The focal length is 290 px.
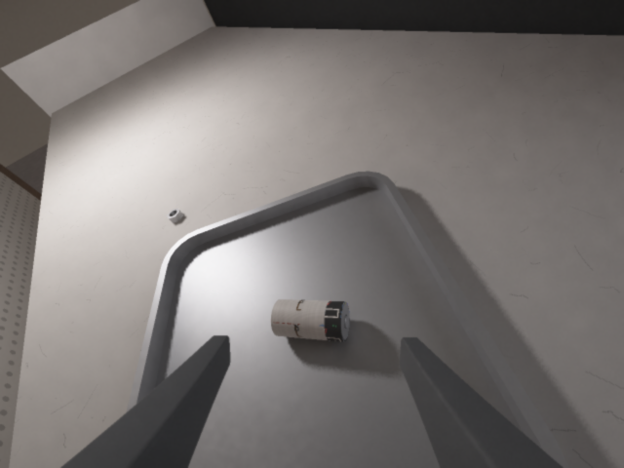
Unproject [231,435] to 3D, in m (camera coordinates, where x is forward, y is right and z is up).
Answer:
(0.182, -0.051, -0.127)

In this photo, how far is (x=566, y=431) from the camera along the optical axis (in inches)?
5.52

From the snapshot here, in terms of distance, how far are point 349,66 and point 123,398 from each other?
550mm

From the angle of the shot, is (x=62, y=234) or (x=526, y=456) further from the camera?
(x=62, y=234)

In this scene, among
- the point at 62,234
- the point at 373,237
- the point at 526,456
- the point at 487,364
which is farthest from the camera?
the point at 62,234

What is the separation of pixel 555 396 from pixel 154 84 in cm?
108.1

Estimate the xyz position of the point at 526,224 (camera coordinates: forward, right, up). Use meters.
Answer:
(0.216, 0.160, 0.007)

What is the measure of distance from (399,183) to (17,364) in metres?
0.86

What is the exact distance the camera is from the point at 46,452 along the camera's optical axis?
0.22 metres

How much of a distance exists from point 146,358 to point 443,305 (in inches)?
8.75

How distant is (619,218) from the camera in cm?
19.7

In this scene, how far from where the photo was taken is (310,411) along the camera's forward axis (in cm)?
17.7

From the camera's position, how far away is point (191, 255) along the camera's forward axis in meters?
0.30

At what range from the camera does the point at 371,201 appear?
27.5 centimetres

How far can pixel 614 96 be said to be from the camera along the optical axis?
0.890 feet

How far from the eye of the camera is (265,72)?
0.62 m

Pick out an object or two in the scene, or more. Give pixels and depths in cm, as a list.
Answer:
- tray (319,379): 18.7 cm
- nut (175,215): 35.4 cm
- battery (311,319): 18.8 cm

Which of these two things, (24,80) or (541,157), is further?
(24,80)
